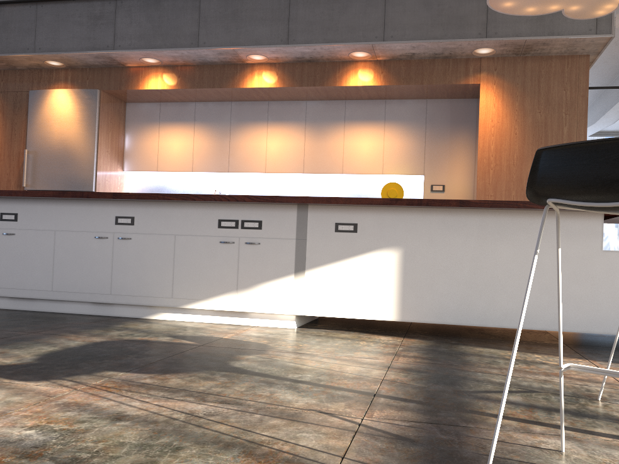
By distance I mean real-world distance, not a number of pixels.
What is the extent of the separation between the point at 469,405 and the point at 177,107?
6.12 m

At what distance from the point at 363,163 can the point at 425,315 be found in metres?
3.18

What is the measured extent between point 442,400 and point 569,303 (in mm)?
1902

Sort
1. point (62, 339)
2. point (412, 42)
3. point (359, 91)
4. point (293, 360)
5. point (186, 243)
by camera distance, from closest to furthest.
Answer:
point (293, 360) < point (62, 339) < point (186, 243) < point (412, 42) < point (359, 91)

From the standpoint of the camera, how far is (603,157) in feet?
3.90

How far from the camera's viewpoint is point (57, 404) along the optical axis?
6.37 feet

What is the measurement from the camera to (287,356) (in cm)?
297

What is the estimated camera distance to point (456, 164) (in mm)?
6424

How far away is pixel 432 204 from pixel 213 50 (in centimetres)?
352

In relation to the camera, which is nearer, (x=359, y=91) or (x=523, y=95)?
(x=523, y=95)

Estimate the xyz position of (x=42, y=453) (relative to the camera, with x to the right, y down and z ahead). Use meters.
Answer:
(-0.70, 0.58, 1.48)

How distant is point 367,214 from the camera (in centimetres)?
397

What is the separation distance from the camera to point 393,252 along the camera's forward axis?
12.8 feet

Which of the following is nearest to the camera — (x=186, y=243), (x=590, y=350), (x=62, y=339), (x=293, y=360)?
(x=293, y=360)

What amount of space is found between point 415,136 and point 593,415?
4912 mm

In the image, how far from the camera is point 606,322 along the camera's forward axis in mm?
3557

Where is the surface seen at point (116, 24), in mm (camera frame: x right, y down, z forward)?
(-2143, -2304, 6367)

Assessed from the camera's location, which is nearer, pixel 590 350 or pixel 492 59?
pixel 590 350

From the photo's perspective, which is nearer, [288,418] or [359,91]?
[288,418]

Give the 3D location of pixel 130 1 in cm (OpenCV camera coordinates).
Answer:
(-197, -254, 634)

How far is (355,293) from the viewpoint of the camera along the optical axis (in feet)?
13.0

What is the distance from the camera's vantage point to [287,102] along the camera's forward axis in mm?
6946

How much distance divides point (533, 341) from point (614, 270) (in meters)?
0.73
